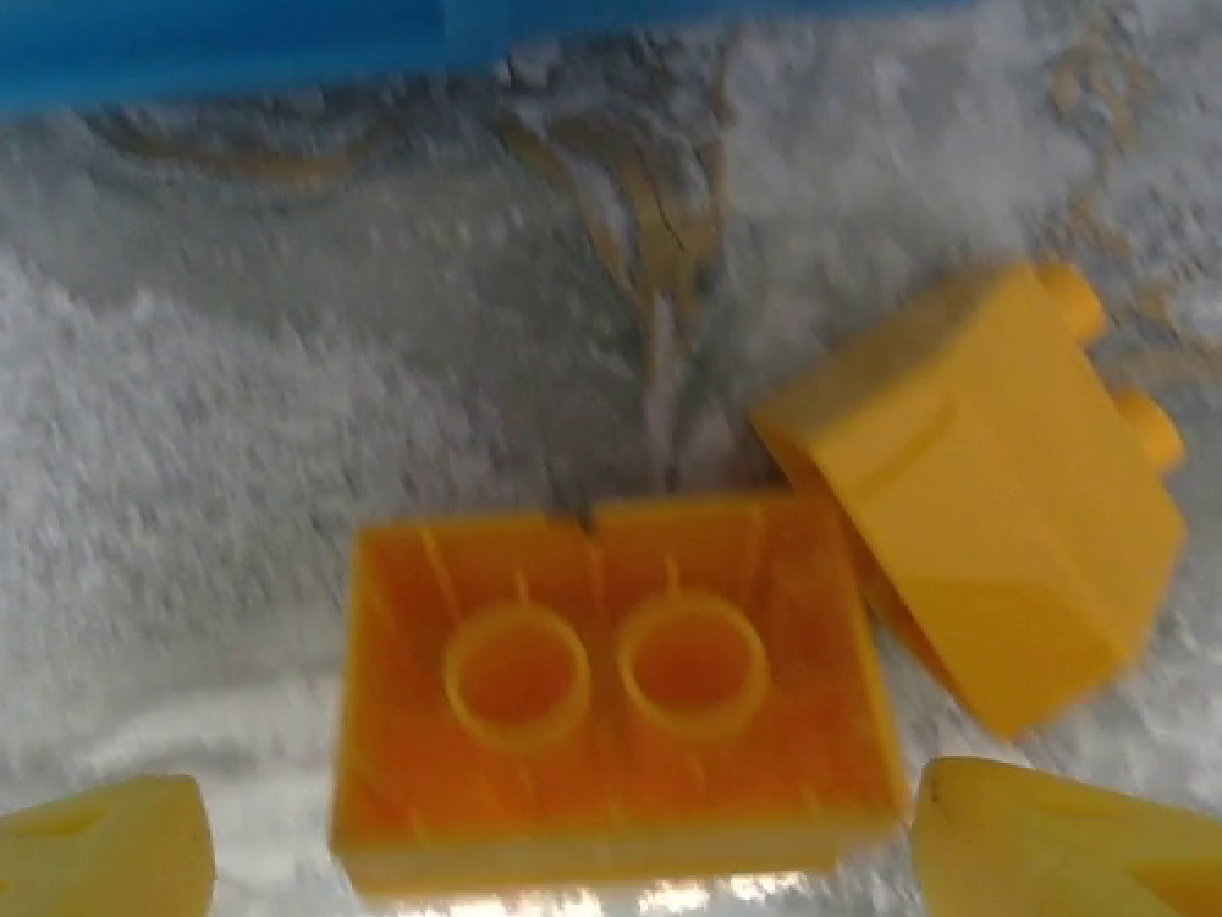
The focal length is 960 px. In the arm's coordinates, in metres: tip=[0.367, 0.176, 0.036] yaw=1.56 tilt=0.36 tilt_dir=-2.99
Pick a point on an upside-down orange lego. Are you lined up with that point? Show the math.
Upside-down orange lego: at (609, 707)
Where the gripper would land: (561, 812)
Error right in the picture ≈ 0.005 m
Error up in the picture ≈ 0.012 m
Picture right, in the arm's axes = (cos(yaw), sin(yaw)) = (cos(1.56), sin(1.56)) = (0.011, 1.000)
Picture up, in the arm's axes = (-sin(yaw), cos(yaw)) = (-1.000, 0.011)
Move = error right × picture right + error up × picture up = 0.005 × (0.011, 1.000) + 0.012 × (-1.000, 0.011) = (-0.012, 0.005) m
Target = tip + move = (0.367, 0.176) + (-0.012, 0.005) = (0.355, 0.181) m
Distance to move = √((-0.012)² + 0.005²) = 0.013 m
Lined up (within 0.02 m)? 0.013 < 0.02, so yes
